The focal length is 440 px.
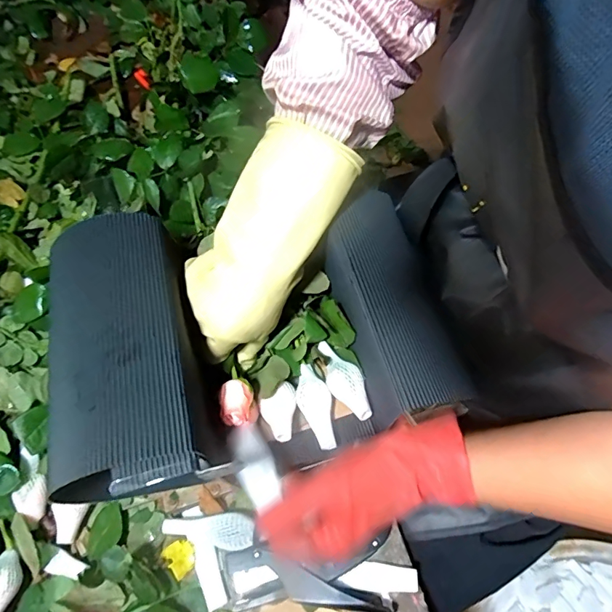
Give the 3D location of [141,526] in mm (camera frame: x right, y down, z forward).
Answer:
(-160, 215, 425)

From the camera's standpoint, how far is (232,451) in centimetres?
36.0

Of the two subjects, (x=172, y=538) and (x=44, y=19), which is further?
(x=44, y=19)

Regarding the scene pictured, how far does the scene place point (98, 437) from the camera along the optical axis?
27.9 cm

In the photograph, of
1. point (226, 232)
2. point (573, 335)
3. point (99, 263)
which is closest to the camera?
point (573, 335)

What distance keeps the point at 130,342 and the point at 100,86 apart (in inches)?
23.76

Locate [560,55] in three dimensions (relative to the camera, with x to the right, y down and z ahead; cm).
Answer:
(11.4, -11.2, 19.6)

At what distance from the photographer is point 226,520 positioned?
1.360ft

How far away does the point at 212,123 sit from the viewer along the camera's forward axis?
0.50m

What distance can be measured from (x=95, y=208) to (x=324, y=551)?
0.47 m

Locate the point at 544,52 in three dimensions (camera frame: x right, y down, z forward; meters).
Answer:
(0.112, -0.119, 0.205)

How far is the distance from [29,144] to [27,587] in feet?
1.79

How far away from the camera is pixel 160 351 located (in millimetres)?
313

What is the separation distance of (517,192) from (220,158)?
36.4 centimetres

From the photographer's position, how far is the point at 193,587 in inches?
16.12

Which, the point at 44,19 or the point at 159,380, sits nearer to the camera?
the point at 159,380

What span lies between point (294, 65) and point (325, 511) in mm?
342

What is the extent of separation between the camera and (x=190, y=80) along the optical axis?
1.642ft

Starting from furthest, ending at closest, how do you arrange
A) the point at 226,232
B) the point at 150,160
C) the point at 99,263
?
the point at 150,160, the point at 226,232, the point at 99,263

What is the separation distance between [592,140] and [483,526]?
36.6 cm

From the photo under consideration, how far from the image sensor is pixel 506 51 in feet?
0.74

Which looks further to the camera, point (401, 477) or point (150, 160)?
point (150, 160)

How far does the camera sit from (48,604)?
39.4cm
